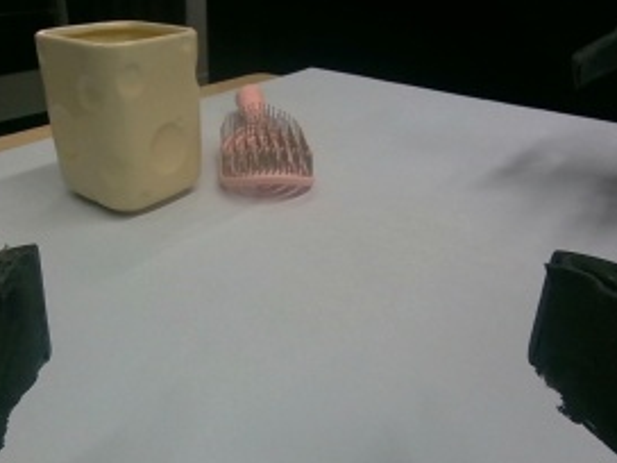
Of the cup near (x=123, y=112) and pixel (x=200, y=450), which sits deeper in the scene? Answer: the cup near (x=123, y=112)
Looking at this photo, would you say pixel (x=46, y=243) is nearer to the camera than pixel (x=255, y=198)? Write 1 for yes and 0 for no. Answer: 1
Pixel (x=368, y=135) vs pixel (x=352, y=391): is the first one nearer the camera? Write 1 for yes and 0 for no. Answer: 0
is pixel (x=538, y=398) further away than 0.4 m from cam
Write 1 for yes and 0 for no. Answer: 0
